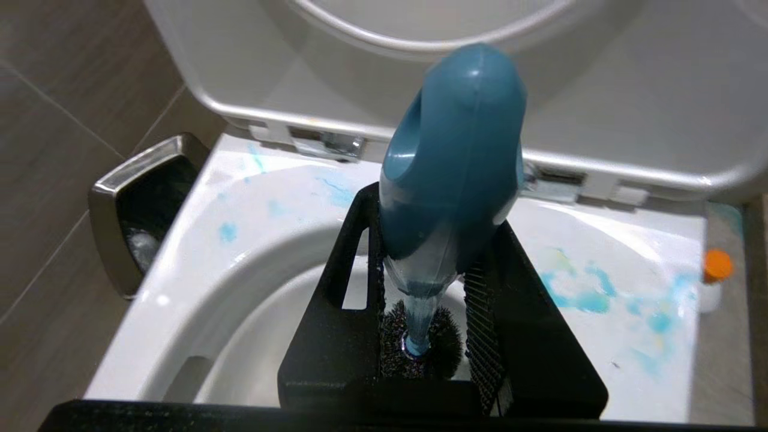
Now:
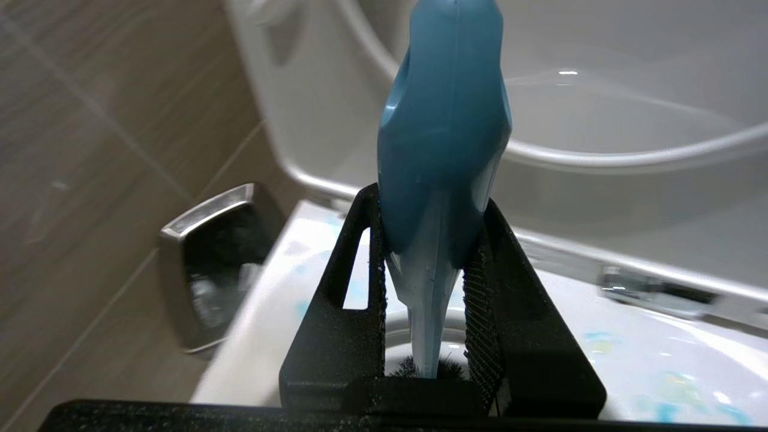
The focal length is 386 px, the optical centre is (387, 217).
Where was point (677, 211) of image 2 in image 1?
[537, 93]
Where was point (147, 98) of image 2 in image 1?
[55, 45]
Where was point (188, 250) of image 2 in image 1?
[124, 206]
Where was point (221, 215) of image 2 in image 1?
[155, 168]
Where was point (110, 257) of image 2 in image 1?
[38, 216]
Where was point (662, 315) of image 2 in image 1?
[547, 203]
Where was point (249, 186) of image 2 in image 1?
[180, 138]
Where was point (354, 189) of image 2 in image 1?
[266, 112]
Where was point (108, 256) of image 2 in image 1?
[35, 215]
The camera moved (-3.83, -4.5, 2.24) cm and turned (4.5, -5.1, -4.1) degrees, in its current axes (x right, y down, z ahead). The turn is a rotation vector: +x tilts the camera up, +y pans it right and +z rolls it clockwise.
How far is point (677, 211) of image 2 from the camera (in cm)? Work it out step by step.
Match in image 1: (537, 93)
Lens distortion: small
Corrected for the turn = (537, 93) rotated by (-4.5, 5.1, 4.1) degrees = (582, 134)
Parallax in x = 582 - 677 = -95 px
Pixels from centre = 582 - 387 = 195 px
Depth = (focal length * move right - pixels from centre * move ahead) / parallax = (386 * (-3.83) - 195 * 2.24) / (-95) = (-1478.38 - 436.8) / (-95) = -1915.18 / (-95) = 20.2 cm
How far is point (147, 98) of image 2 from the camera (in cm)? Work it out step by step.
Match in image 1: (55, 45)
Lens distortion: small
Corrected for the turn = (55, 45) rotated by (-4.5, 5.1, 4.1) degrees = (130, 70)
Parallax in y = 70 - 98 = -28 px
Pixels from centre = 70 - 217 = -147 px
Depth = (focal length * move down - pixels from centre * move ahead) / parallax = (386 * (-4.5) - (-147) * 2.24) / (-28) = (-1737 - (-329.28)) / (-28) = -1407.72 / (-28) = 50.3 cm
